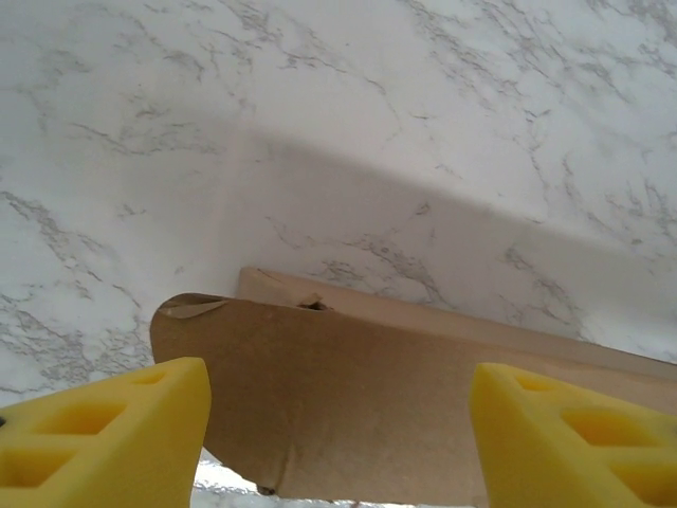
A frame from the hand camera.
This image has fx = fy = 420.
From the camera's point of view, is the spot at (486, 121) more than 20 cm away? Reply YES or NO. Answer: YES
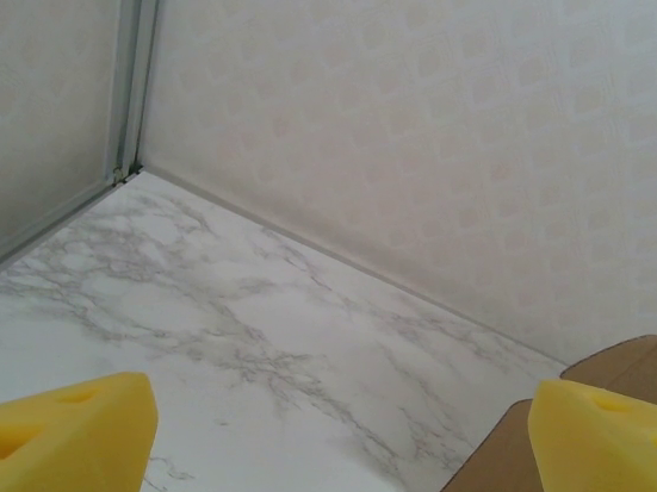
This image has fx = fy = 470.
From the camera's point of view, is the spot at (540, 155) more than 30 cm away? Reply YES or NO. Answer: YES
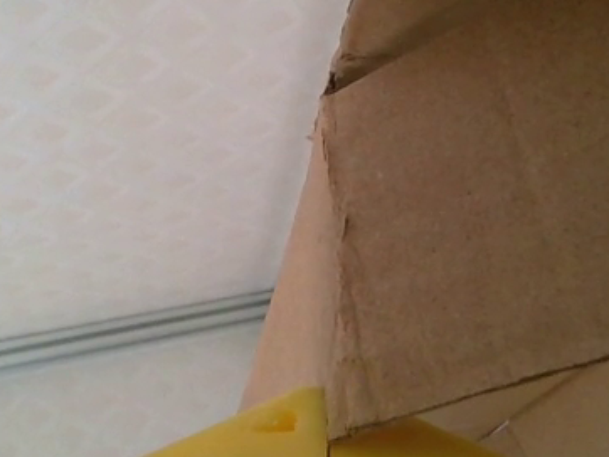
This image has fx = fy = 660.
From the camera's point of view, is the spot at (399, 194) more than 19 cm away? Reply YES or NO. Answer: NO
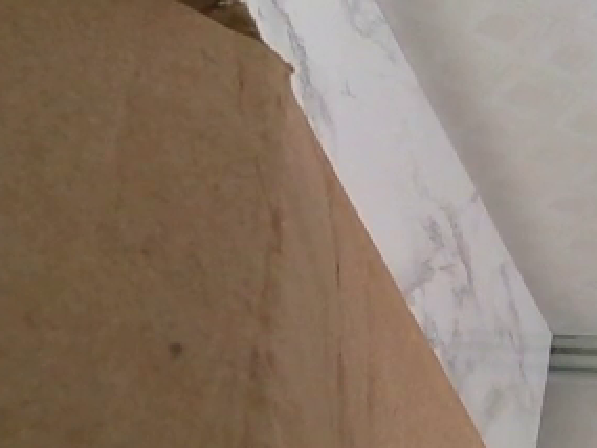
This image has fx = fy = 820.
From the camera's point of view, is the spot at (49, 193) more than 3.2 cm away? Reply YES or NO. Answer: YES
